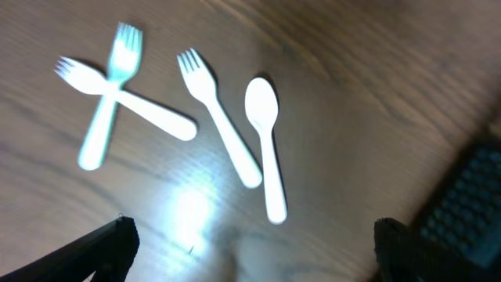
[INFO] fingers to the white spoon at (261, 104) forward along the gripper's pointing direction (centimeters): 18.5
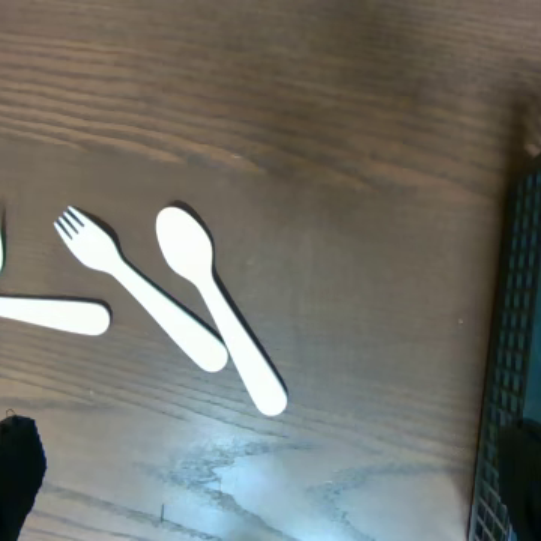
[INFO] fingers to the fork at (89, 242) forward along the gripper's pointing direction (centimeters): 25.1
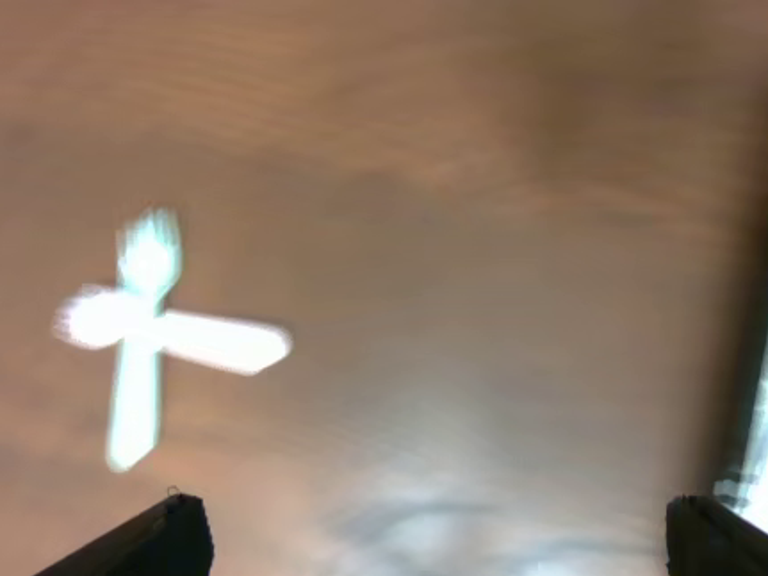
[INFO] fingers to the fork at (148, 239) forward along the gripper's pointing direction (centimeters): 29.7
